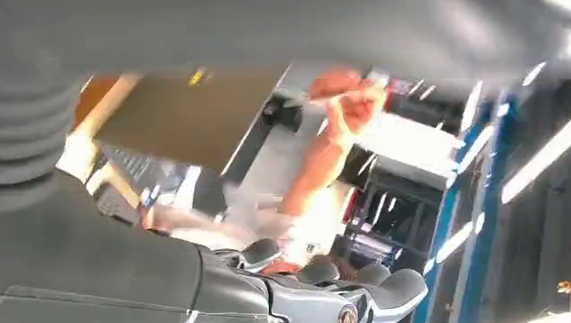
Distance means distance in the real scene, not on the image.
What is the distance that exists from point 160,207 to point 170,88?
0.31 meters

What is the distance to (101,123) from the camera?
0.63 metres

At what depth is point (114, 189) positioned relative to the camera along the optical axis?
698 millimetres

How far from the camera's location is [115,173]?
0.69m

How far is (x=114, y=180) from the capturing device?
69.1 cm

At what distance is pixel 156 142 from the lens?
22.53 inches

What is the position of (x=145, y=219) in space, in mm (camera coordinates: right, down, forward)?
(-281, 119, 821)

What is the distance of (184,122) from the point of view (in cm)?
58.1

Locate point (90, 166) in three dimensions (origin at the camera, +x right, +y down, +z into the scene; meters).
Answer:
(-0.297, 0.008, 0.630)

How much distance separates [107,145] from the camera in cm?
60.2

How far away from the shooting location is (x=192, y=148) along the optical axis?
0.54 meters

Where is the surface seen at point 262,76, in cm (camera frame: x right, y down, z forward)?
(-3.2, -12.7, 59.2)

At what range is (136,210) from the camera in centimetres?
78.5

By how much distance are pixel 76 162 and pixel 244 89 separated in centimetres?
26.7
